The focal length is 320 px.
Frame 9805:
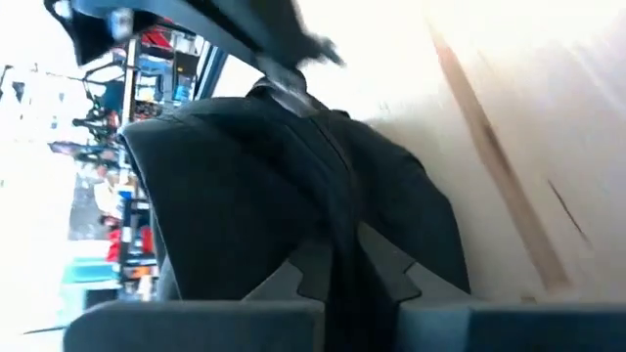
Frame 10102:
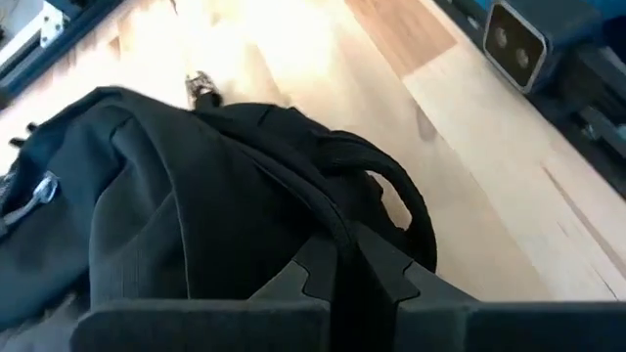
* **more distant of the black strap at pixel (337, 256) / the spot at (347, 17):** the spot at (347, 17)
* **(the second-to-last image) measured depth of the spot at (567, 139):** 4.4 in
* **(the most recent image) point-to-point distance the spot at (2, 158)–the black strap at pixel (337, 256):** 23.5 in
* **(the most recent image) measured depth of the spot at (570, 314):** 1.4 in
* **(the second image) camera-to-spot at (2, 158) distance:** 18.0 in
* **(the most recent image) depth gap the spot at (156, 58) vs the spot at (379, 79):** 5.1 in
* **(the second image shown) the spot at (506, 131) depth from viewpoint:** 7.7 in
